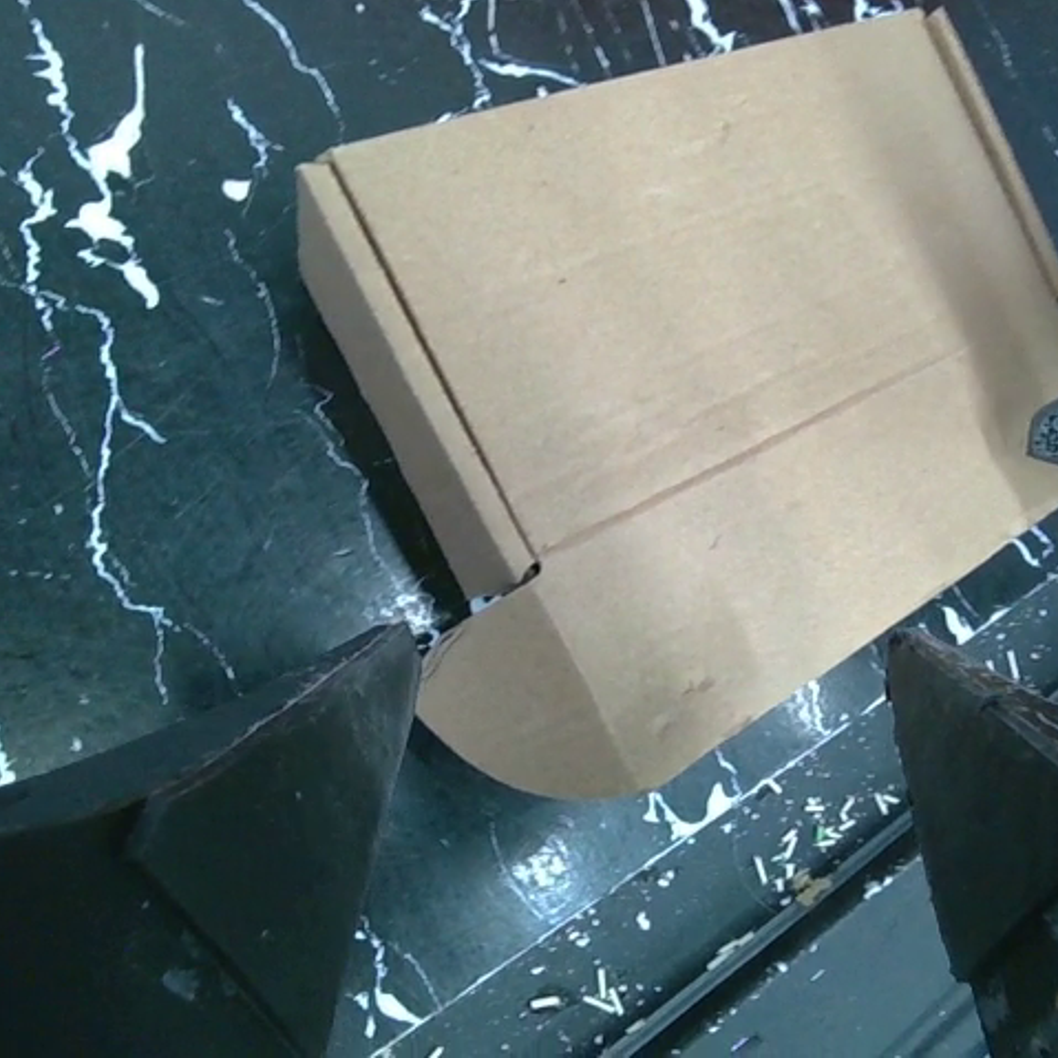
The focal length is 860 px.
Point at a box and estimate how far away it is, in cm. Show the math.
Position in the image: (705, 339)
Edge pixels: (631, 77), (792, 691)
Span in the image = sqrt((792 - 631)^2 + (691 - 77)^2) = 635 px
Actual span ≈ 14.3 cm
Distance from the camera = focal length * actual span / span in the image = 860 * 14.3 / 635 = 19.4 cm
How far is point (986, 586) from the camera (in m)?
0.282
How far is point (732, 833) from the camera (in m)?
0.251
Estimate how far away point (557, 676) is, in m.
0.169
